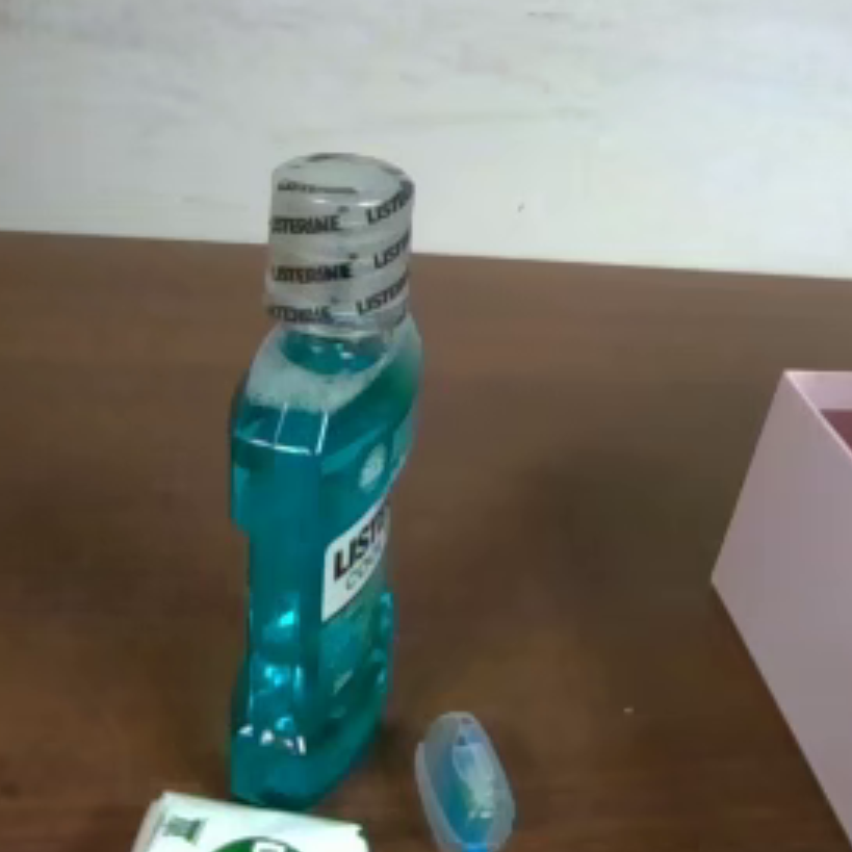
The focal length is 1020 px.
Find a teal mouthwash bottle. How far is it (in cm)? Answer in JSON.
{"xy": [332, 376], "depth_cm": 22.4}
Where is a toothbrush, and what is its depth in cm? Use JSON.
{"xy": [457, 775], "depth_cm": 27.6}
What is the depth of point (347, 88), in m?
0.58
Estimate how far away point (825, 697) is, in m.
0.31
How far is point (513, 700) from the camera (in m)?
0.33
